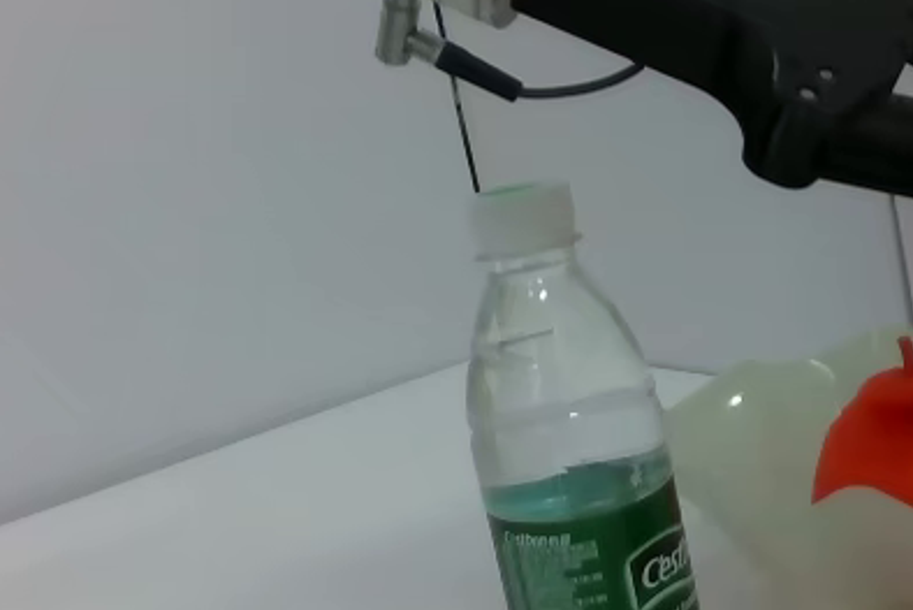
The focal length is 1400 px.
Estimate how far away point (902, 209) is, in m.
0.695
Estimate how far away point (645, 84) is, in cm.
83.6
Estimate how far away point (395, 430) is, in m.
0.877
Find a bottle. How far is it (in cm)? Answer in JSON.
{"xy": [561, 397], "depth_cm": 40.9}
